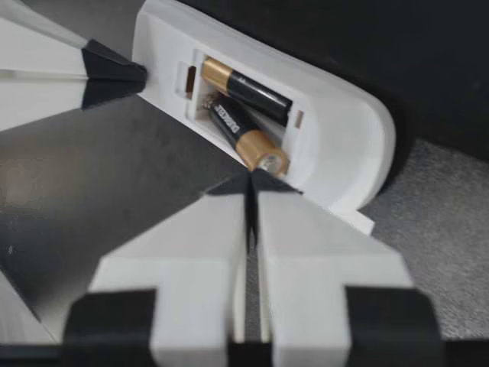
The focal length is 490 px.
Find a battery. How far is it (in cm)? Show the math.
Position in the image: (255, 148)
Edge pixels: (232, 145), (256, 124)
Apparent size = √((256 − 232)² + (145 − 124)²) = 32 px
Actual size ≈ 1.2 cm
Distance from the camera = focal length × actual size / apparent size = 490 × 1.2 / 32 = 18.4 cm
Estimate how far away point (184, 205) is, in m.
0.276
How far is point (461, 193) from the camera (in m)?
0.162
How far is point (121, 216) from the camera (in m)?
0.331
